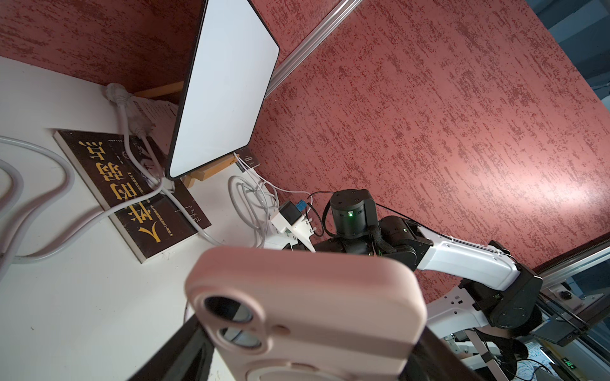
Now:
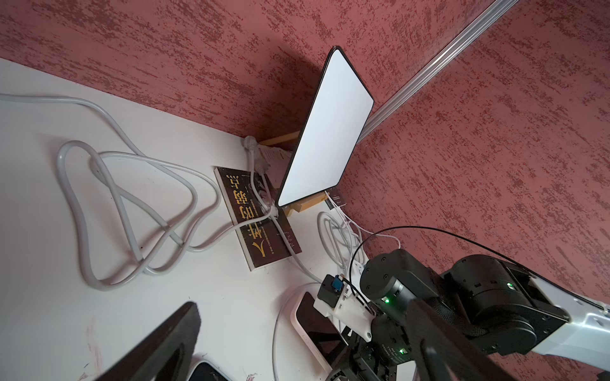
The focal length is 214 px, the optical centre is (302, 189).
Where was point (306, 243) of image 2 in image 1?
[216, 213]
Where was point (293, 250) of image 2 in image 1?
[199, 226]
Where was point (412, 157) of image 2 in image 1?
[320, 112]
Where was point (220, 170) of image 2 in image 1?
[66, 134]
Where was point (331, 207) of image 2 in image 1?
[243, 169]
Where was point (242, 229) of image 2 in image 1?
[119, 213]
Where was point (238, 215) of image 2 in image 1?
[110, 196]
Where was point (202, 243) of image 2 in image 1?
[44, 247]
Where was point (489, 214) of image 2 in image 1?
[379, 163]
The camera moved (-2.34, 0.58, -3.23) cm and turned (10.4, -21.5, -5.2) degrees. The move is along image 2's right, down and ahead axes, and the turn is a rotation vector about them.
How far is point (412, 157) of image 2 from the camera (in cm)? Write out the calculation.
In image 1: (320, 112)
Lens distortion: small
Without the rotation = (320, 112) rotated by (-10.4, 21.5, 5.2) degrees = (411, 154)
Parallax in y = 154 - 157 = -3 px, too small to triangulate
Depth by eye ~ 75.9 cm
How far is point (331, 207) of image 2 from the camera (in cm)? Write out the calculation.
In image 1: (243, 169)
Lens distortion: small
Without the rotation = (243, 169) rotated by (-10.4, 21.5, 5.2) degrees = (325, 207)
Parallax in x = 325 - 331 = -6 px, too small to triangulate
Depth by eye ~ 75.8 cm
